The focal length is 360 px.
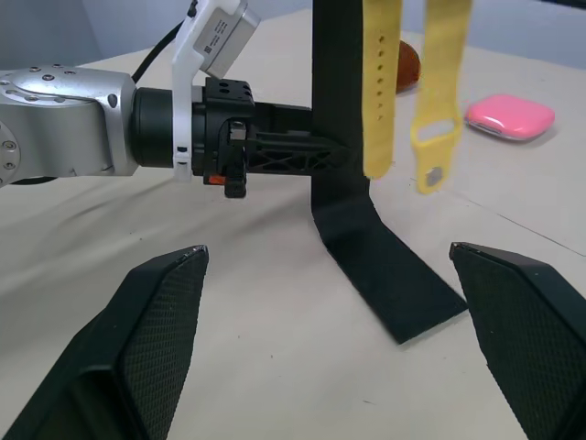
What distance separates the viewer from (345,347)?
0.667 ft

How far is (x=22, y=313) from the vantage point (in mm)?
229

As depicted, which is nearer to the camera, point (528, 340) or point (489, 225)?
point (528, 340)

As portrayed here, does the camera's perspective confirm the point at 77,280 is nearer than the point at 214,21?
No

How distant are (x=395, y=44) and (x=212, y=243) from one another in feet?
0.589

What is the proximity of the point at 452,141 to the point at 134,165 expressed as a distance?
0.184 meters

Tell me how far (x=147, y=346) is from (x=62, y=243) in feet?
0.857

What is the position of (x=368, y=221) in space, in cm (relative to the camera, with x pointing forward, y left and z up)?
(27.2, -5.7, -0.3)

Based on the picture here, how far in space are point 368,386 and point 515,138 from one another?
0.308 metres

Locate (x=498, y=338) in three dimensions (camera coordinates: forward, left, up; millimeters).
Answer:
(80, -46, -27)

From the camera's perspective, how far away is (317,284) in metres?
0.238

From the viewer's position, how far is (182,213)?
29.7cm

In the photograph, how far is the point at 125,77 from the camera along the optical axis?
0.684 ft

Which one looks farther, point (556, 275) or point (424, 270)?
point (424, 270)

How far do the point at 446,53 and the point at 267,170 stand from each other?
0.125m

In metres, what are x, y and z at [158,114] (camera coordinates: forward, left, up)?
(0.213, 0.079, 0.061)

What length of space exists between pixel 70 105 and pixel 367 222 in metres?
0.202

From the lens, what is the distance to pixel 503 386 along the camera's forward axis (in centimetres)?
7.9

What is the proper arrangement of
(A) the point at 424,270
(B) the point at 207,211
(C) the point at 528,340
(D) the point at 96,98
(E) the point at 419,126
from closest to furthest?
(C) the point at 528,340, (E) the point at 419,126, (D) the point at 96,98, (A) the point at 424,270, (B) the point at 207,211

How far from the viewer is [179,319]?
7.9cm

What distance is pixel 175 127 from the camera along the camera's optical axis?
20.8 centimetres

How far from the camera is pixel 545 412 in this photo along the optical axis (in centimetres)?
6.6

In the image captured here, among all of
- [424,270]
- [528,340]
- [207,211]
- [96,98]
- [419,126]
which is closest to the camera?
[528,340]
